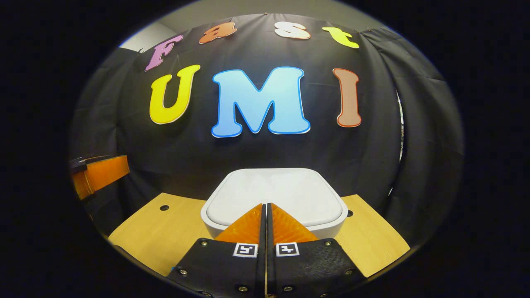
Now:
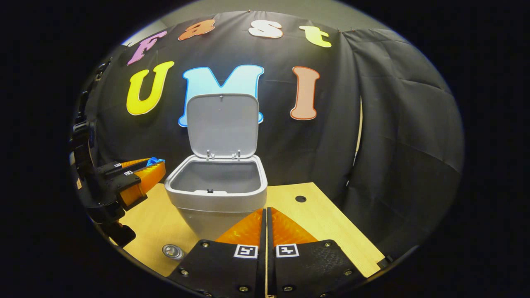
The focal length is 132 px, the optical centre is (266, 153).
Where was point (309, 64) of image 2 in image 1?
[346, 65]
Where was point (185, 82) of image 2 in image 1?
[217, 86]
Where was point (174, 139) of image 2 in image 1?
[208, 151]
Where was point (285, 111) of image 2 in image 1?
[332, 118]
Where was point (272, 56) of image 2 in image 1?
[308, 58]
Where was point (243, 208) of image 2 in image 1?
hidden
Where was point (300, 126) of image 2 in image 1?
[346, 134]
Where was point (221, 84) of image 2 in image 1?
[259, 88]
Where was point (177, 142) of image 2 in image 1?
[211, 155]
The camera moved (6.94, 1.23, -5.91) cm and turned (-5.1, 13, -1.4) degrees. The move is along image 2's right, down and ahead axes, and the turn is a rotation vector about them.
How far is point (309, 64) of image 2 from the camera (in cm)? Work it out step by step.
Match in image 1: (346, 65)
Lens distortion: too large to triangulate
Estimated depth ≈ 47.7 cm
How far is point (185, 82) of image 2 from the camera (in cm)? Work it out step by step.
Match in image 1: (217, 86)
Lens distortion: too large to triangulate
Estimated depth ≈ 39.9 cm
